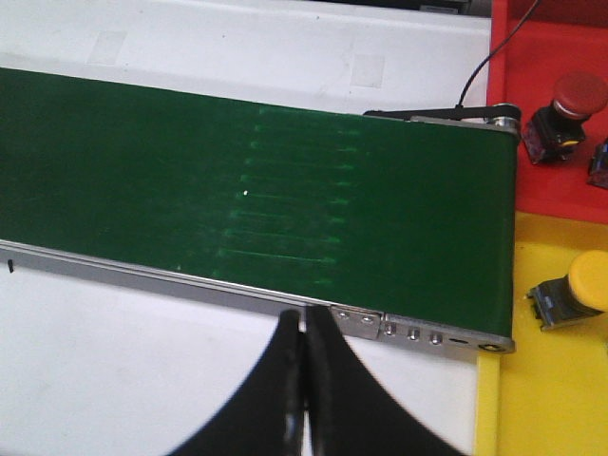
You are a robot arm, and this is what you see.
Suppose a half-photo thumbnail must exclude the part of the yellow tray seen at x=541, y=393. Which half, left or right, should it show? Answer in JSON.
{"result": "left"}

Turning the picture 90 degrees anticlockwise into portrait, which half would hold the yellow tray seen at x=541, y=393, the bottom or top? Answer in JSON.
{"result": "top"}

